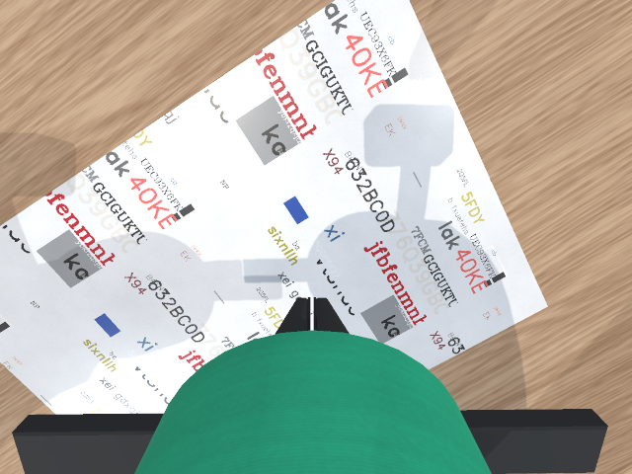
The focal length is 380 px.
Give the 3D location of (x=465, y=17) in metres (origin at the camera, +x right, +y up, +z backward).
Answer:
(0.072, 0.106, -0.183)

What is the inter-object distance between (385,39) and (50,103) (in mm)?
165

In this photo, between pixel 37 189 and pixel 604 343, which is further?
pixel 604 343

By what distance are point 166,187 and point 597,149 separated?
0.764ft

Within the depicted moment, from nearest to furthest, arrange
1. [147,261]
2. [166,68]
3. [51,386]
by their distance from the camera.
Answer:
1. [166,68]
2. [147,261]
3. [51,386]

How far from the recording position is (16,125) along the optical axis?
18.7 centimetres

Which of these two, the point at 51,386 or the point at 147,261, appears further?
the point at 51,386

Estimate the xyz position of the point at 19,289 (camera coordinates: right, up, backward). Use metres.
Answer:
(-0.166, -0.029, -0.212)

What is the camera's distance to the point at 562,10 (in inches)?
7.27

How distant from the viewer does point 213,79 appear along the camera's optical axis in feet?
0.608

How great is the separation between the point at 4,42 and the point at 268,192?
0.138 metres

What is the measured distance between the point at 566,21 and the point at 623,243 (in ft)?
0.428

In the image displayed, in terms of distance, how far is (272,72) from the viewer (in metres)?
0.186

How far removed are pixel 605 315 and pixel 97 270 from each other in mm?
307

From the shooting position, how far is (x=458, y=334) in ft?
0.781

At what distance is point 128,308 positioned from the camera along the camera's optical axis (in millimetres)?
220

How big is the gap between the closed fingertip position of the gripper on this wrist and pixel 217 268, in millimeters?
89

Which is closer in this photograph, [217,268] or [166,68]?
[166,68]

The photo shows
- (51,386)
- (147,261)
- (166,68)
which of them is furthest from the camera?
(51,386)

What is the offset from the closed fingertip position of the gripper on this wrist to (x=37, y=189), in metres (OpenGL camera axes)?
(-0.142, 0.052, -0.052)

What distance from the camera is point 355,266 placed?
22.0 centimetres

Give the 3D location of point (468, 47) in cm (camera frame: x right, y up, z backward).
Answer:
(7.5, 9.3, -18.8)

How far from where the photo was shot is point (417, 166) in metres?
0.204

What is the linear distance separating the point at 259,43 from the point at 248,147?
0.049 metres

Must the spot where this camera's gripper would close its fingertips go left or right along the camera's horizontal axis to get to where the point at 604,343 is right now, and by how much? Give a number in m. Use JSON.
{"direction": "right", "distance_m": 0.189}

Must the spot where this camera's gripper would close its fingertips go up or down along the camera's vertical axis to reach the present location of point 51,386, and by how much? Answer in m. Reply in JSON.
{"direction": "down", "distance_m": 0.064}

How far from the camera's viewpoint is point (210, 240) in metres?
0.210
